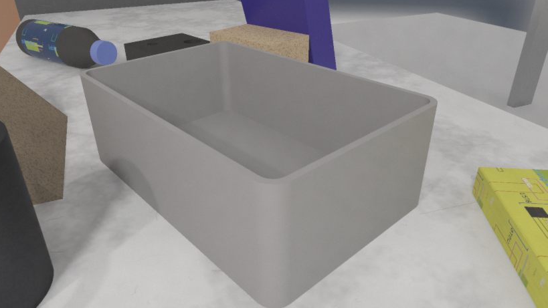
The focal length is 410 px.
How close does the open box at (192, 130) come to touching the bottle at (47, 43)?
0.199 m
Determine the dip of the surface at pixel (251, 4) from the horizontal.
73°
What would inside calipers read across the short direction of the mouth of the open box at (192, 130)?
0.129 m
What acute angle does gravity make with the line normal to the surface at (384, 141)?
90°
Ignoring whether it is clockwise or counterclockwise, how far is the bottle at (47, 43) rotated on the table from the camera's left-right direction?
33°
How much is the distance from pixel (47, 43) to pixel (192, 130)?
0.304 m
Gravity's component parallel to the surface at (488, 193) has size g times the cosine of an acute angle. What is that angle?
0°
